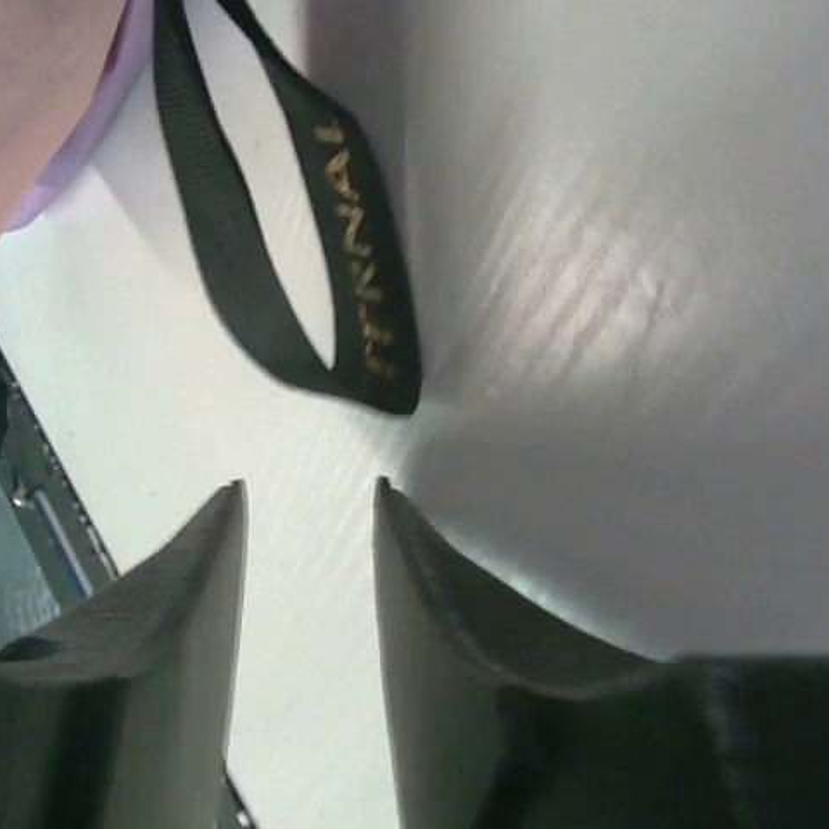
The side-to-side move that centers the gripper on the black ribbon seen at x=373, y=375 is 1.2 cm to the right.
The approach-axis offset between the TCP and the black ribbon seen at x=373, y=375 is 1.3 cm.
